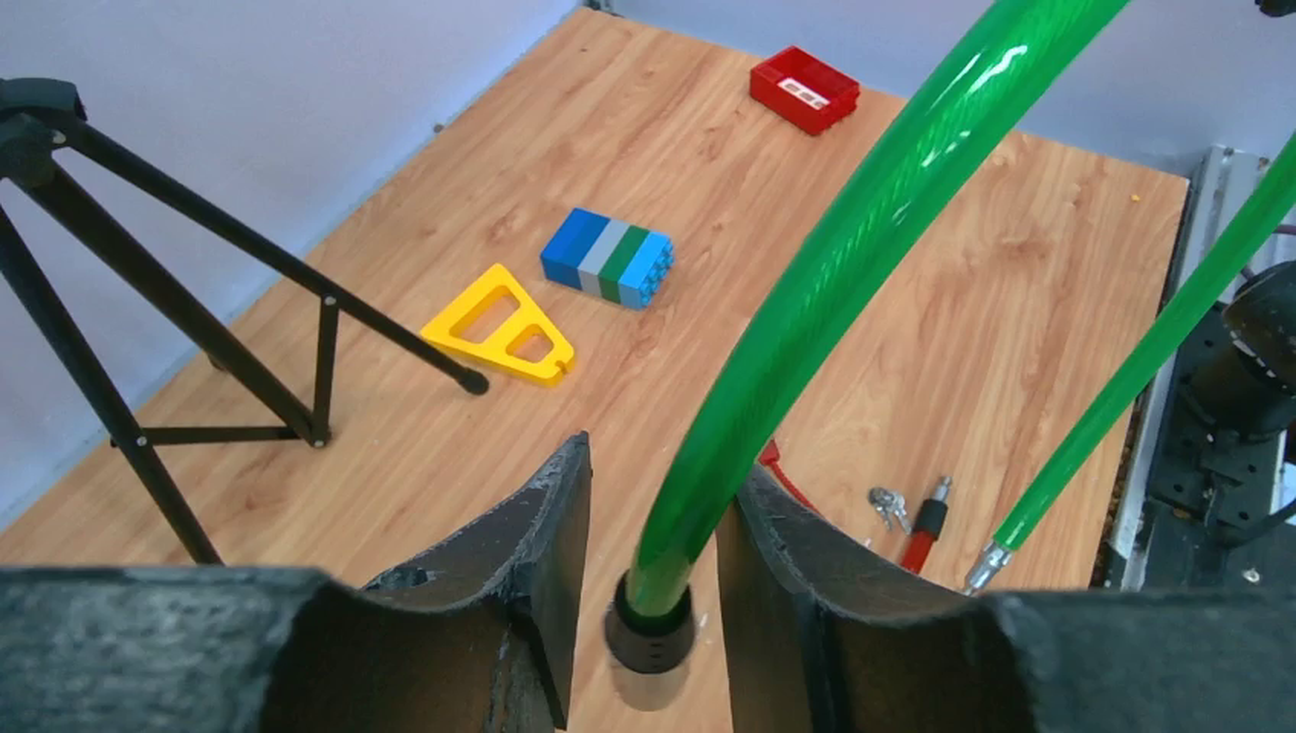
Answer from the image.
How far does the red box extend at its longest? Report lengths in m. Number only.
0.110
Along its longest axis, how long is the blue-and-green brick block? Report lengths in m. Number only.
0.104
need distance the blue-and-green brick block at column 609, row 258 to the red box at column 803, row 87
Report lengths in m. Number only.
0.318
